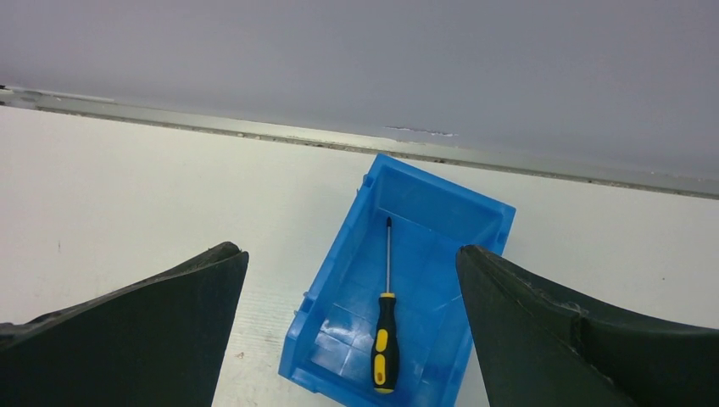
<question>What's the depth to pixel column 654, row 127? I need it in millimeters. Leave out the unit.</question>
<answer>442</answer>
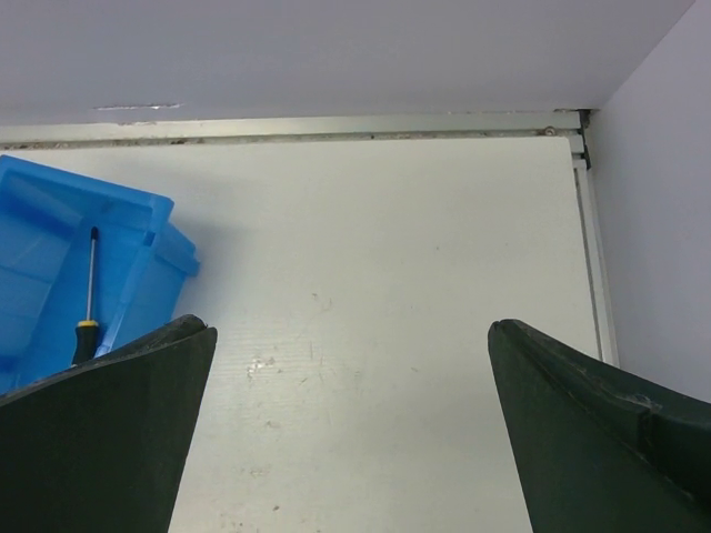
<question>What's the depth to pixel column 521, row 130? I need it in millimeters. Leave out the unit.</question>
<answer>532</answer>
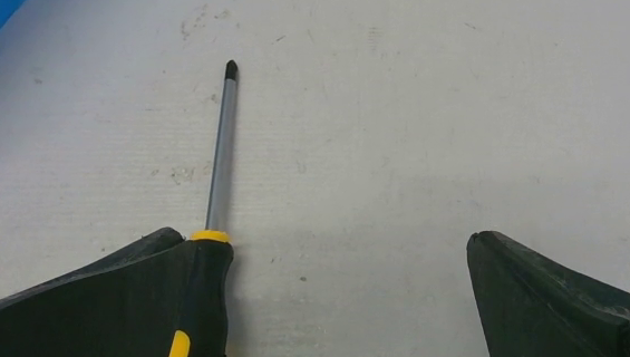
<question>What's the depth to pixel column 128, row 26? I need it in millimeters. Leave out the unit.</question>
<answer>271</answer>
